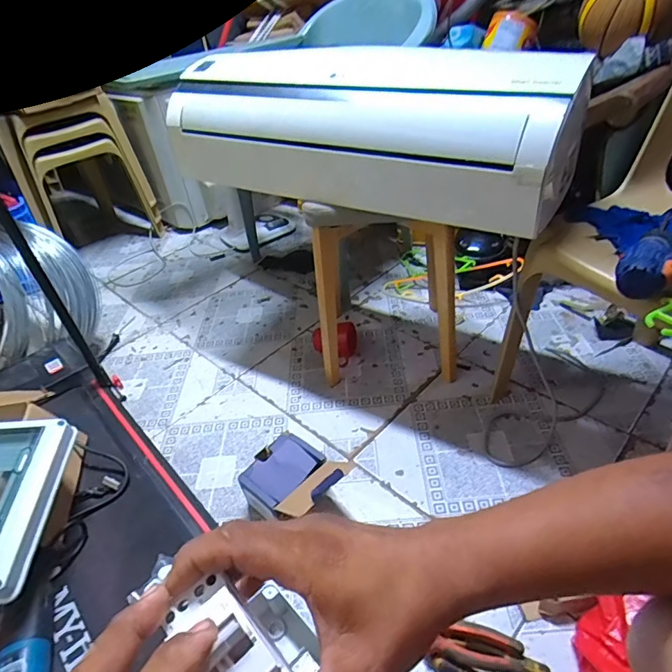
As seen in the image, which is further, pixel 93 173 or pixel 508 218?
pixel 93 173

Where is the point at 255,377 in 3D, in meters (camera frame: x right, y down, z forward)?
(-0.206, 0.108, 1.207)

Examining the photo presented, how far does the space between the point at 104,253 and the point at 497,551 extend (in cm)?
199.1

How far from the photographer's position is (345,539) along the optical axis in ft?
0.853

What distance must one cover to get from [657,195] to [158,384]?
3.946 feet

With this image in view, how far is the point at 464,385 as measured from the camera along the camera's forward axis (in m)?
1.103

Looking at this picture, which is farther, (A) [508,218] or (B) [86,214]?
(B) [86,214]

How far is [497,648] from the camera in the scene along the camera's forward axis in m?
0.659

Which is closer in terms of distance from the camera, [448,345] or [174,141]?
[448,345]

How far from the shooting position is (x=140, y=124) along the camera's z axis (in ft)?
5.765

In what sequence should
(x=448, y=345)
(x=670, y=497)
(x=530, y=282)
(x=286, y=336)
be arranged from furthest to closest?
1. (x=286, y=336)
2. (x=448, y=345)
3. (x=530, y=282)
4. (x=670, y=497)

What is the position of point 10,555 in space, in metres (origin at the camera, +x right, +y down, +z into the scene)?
(-0.444, 0.299, 0.641)

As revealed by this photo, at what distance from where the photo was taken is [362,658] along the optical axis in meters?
0.230

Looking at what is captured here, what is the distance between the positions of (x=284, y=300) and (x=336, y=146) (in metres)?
0.638

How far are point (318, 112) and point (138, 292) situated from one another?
102.5 centimetres

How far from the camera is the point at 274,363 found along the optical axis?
1245 mm

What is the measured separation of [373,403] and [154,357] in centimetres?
65.7

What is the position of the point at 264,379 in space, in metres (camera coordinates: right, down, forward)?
(-0.183, 0.112, 1.198)

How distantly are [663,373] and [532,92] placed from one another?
759 mm

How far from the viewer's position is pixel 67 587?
74.0 cm

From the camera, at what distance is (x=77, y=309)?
1.271 m

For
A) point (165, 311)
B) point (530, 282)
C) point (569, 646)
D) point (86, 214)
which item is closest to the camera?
point (569, 646)

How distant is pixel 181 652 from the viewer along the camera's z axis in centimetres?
20.3
